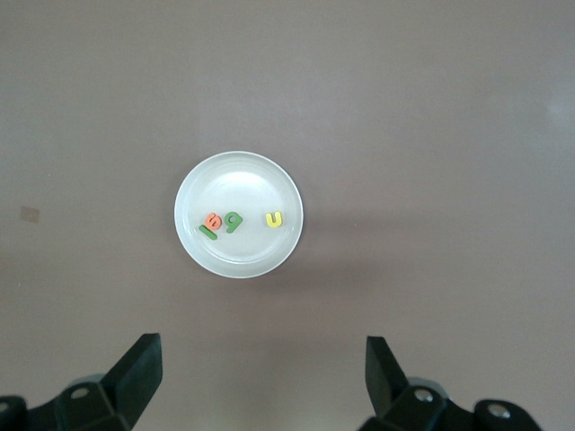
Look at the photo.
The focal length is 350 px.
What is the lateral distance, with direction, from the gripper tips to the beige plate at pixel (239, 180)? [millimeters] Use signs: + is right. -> -64
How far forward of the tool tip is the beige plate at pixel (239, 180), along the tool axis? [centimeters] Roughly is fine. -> 39
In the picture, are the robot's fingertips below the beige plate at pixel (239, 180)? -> yes
